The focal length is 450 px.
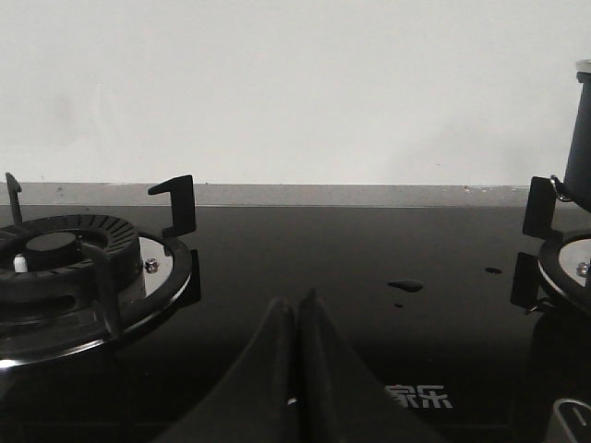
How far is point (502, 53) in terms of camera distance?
0.517 m

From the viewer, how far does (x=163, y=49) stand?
0.512 meters

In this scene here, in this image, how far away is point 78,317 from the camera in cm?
27.8

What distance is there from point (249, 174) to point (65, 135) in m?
0.222

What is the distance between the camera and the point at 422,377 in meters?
0.243

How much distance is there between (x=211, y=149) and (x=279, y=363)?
489 millimetres

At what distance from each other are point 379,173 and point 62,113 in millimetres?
384

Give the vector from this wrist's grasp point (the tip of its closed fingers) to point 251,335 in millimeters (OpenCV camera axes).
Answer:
(-27, 48, 162)

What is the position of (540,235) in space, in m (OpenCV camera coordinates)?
(0.202, 0.027, 0.379)

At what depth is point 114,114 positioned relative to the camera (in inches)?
21.15

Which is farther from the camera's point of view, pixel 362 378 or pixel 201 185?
pixel 201 185

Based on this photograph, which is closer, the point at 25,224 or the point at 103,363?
the point at 103,363

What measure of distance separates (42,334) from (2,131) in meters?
0.377

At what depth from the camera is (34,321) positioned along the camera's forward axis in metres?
0.272

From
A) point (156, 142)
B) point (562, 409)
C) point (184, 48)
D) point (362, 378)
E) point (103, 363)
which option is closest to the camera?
point (362, 378)

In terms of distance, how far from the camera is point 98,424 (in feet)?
0.706

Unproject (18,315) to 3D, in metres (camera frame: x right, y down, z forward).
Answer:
(-0.165, 0.066, 0.273)

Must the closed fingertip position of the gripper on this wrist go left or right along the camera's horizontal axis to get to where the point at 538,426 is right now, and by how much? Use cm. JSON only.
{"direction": "right", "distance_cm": 11.3}

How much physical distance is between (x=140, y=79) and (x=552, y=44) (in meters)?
0.466

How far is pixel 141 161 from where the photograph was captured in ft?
1.823

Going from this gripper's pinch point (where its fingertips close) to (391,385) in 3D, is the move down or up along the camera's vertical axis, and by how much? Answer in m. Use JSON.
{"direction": "down", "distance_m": 0.062}

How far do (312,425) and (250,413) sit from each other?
1.7 cm

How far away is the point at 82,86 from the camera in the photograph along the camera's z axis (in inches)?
20.72

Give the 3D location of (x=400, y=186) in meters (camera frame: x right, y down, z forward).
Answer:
(0.129, -0.020, 0.563)

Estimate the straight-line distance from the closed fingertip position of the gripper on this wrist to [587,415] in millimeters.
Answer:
186

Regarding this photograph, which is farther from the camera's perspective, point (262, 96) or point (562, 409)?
point (262, 96)

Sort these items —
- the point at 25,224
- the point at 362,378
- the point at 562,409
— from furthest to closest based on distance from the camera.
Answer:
1. the point at 25,224
2. the point at 562,409
3. the point at 362,378
